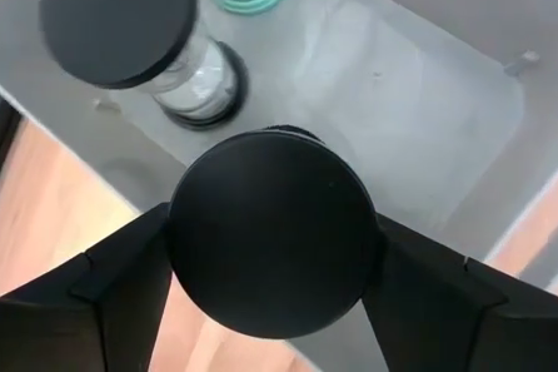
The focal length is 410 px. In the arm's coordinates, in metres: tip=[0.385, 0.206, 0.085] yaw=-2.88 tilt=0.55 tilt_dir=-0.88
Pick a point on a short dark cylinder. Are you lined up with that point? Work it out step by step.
Short dark cylinder: at (272, 232)
Where the gripper would land: (260, 221)
Error right in the picture ≈ 0.007 m
Error up in the picture ≈ -0.003 m
Picture right, in the arm's axes = (cos(yaw), sin(yaw)) = (cos(-2.88), sin(-2.88)) = (-0.966, -0.259)
Picture up, in the arm's axes = (-sin(yaw), cos(yaw)) = (0.259, -0.966)
Move = error right · picture right + error up · picture up = 0.007 · (-0.966, -0.259) + (-0.003) · (0.259, -0.966) = (-0.008, 0.001) m
Target = tip + move = (0.385, 0.206) + (-0.008, 0.001) = (0.377, 0.207) m
Distance to move = √((-0.008)² + 0.001²) = 0.008 m
Lined up (within 0.02 m)? 0.008 < 0.02, so yes
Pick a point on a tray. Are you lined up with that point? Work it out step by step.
Tray: at (407, 84)
Where the gripper would land: (260, 221)
Error right in the picture ≈ 0.056 m
Error up in the picture ≈ 0.058 m
Picture right, in the arm's axes = (cos(yaw), sin(yaw)) = (cos(-2.88), sin(-2.88)) = (-0.966, -0.259)
Picture up, in the arm's axes = (-sin(yaw), cos(yaw)) = (0.259, -0.966)
Move = error right · picture right + error up · picture up = 0.056 · (-0.966, -0.259) + 0.058 · (0.259, -0.966) = (-0.039, -0.071) m
Target = tip + move = (0.385, 0.206) + (-0.039, -0.071) = (0.346, 0.135) m
Distance to move = √((-0.039)² + (-0.071)²) = 0.081 m
Lined up (within 0.02 m)? 0.081 ≥ 0.02, so no
